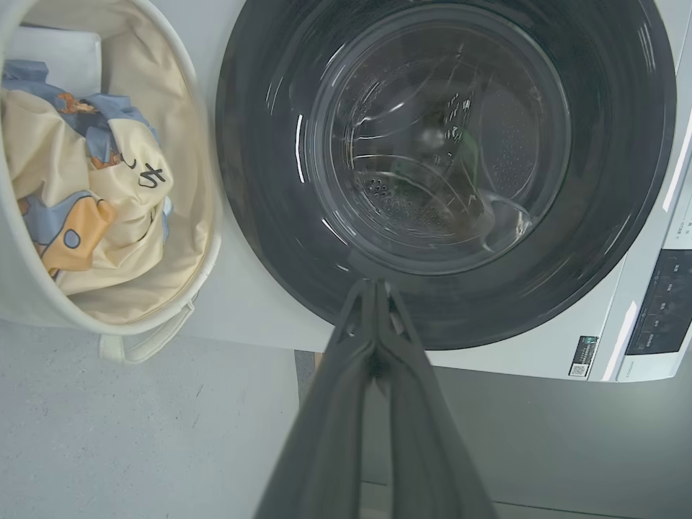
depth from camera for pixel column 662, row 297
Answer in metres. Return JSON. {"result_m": 0.389}
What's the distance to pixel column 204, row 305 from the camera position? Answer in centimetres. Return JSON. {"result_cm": 58.3}
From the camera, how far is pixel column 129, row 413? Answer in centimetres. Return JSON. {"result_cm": 67.2}
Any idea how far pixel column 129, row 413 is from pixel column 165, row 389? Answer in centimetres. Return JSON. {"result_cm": 8.9}
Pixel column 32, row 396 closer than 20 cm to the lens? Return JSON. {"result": false}
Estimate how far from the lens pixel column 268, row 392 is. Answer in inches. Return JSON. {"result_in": 48.7}
